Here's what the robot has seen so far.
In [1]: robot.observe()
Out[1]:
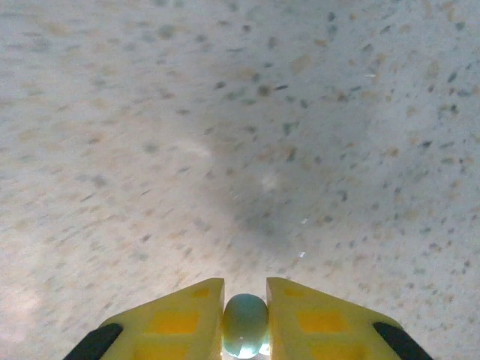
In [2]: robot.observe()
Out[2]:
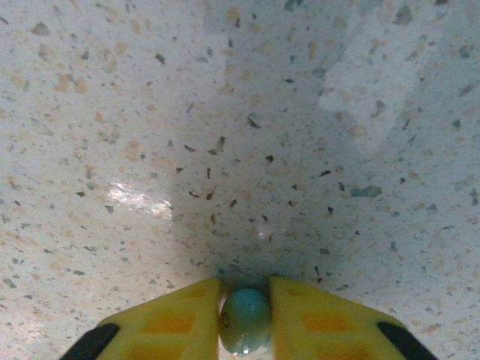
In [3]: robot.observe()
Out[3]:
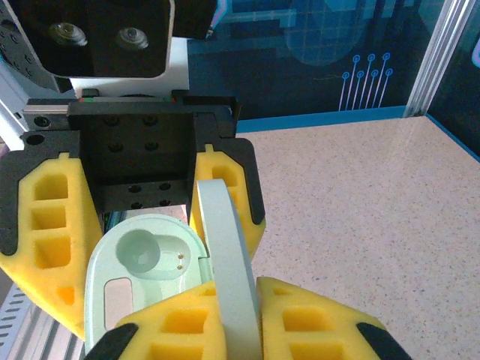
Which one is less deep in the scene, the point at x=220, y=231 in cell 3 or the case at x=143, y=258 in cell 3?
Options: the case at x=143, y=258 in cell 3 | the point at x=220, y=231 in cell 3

the point at x=220, y=231 in cell 3

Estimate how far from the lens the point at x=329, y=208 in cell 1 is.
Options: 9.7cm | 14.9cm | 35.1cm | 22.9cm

9.7cm

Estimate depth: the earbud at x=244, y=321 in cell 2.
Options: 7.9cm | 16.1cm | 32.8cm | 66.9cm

7.9cm

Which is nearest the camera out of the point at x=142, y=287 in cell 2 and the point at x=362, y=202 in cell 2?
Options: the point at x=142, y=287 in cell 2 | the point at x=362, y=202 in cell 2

the point at x=362, y=202 in cell 2

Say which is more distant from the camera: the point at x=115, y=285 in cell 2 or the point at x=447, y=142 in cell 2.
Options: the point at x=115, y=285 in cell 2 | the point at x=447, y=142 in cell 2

the point at x=115, y=285 in cell 2

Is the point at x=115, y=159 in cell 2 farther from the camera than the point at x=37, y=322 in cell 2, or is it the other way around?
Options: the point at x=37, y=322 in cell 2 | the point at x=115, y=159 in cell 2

the point at x=37, y=322 in cell 2

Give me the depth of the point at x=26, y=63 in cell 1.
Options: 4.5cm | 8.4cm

8.4cm

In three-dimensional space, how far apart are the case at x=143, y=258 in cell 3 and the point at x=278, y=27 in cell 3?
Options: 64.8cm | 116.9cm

64.8cm

